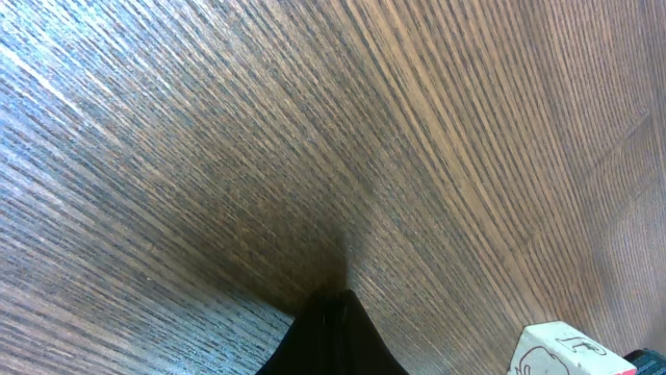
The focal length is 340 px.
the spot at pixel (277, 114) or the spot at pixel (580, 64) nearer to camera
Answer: The spot at pixel (277, 114).
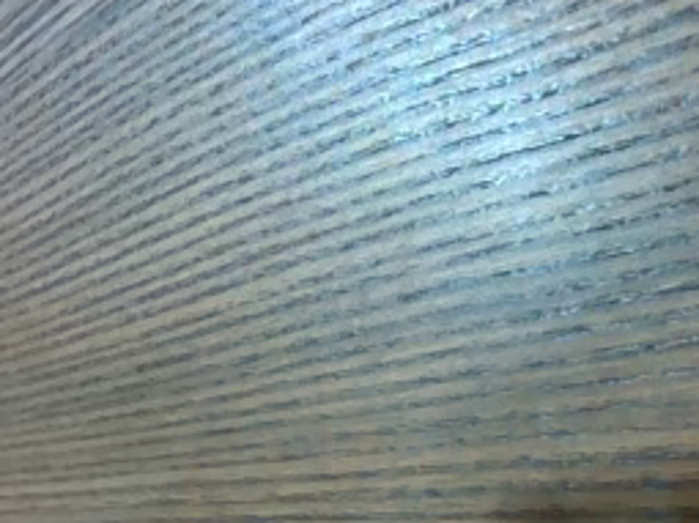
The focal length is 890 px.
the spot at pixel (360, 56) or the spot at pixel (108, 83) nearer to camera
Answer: The spot at pixel (360, 56).
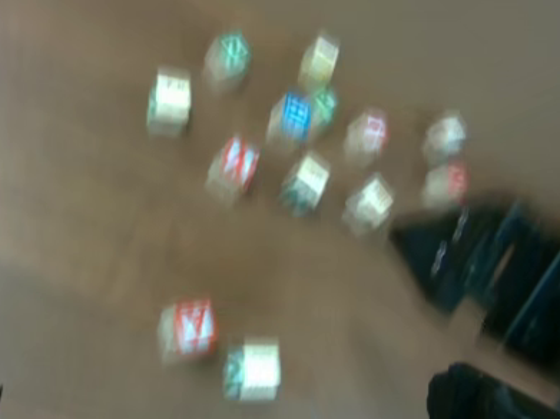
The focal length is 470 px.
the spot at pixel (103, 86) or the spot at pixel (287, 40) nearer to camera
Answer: The spot at pixel (103, 86).
